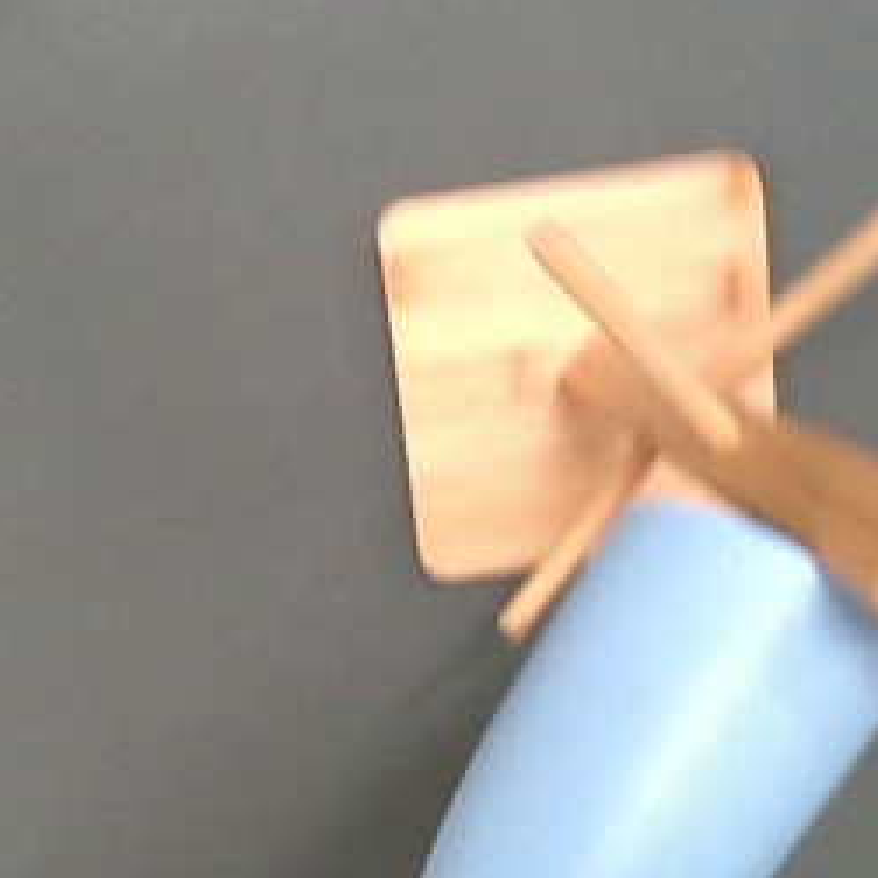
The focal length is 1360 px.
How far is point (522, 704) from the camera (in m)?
0.302
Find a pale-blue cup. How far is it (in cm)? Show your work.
Pixel: (701, 694)
Edge pixels: (523, 675), (777, 862)
Size in the image = √((777 − 523)² + (862 − 675)²) = 315 px
Real size ≈ 6.7 cm
Depth = focal length × real size / size in the image = 1360 × 6.7 / 315 = 28.9 cm
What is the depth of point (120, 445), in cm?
58.7
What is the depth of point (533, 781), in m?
0.286
